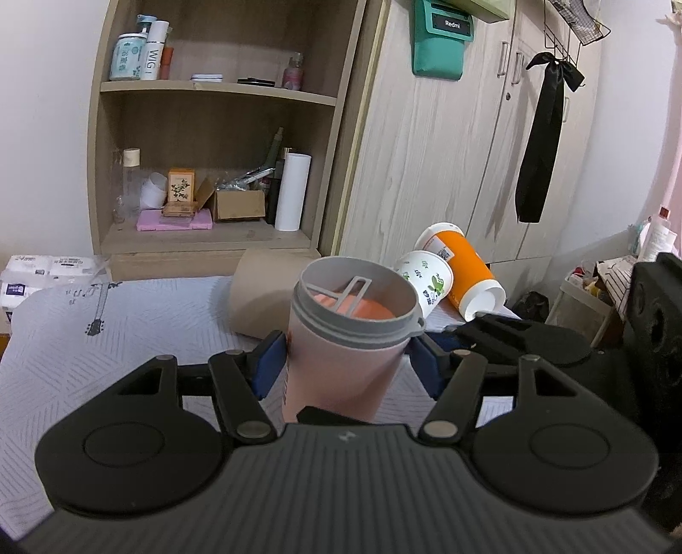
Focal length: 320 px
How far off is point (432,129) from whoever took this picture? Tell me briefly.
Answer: The estimated depth of point (432,129) from the camera is 24.9 inches.
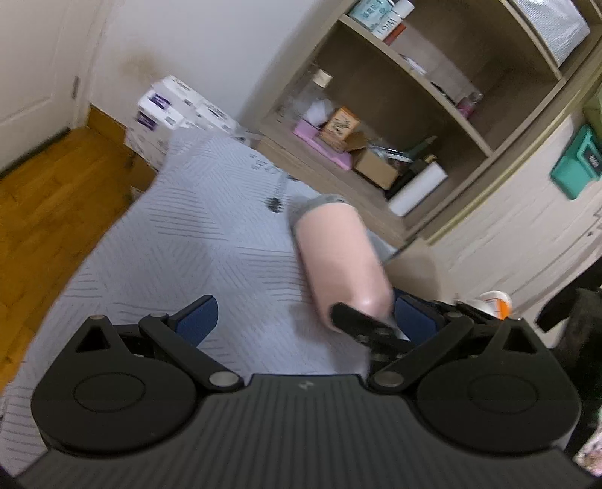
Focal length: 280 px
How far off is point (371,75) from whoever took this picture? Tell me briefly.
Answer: The estimated depth of point (371,75) from the camera is 29.0 inches.
